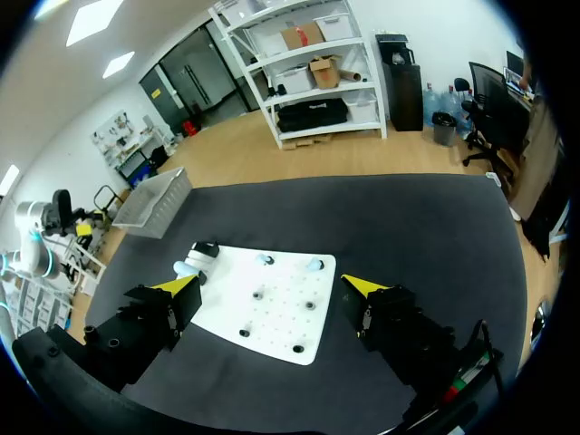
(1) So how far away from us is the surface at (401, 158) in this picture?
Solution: 1.31 meters
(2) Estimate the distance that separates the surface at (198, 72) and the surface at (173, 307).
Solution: 4.15 meters
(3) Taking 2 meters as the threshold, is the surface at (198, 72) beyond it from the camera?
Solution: yes
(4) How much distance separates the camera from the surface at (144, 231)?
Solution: 0.47 meters
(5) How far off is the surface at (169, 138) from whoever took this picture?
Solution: 4.10 meters
